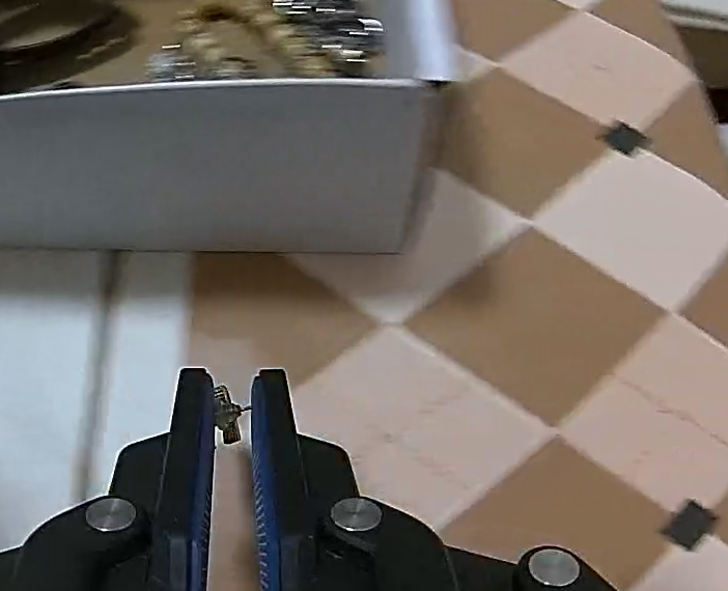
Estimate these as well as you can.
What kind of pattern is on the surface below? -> It has a checkered pattern of brown and pale pinkish diamonds with a few small dark squares.
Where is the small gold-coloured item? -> It is between the two jaws of the gripper.
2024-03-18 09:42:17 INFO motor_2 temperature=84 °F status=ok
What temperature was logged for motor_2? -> 84 °F
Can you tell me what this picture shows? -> A black gripper with blue inner pads has a small gold-coloured item between its jaws, near an open whitish box of shiny items on a brown and pale checkered surface.
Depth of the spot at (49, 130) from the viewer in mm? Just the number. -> 116
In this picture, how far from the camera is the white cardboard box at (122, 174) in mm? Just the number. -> 135
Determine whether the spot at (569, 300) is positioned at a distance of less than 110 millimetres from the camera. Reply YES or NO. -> NO
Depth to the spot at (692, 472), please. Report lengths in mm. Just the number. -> 156
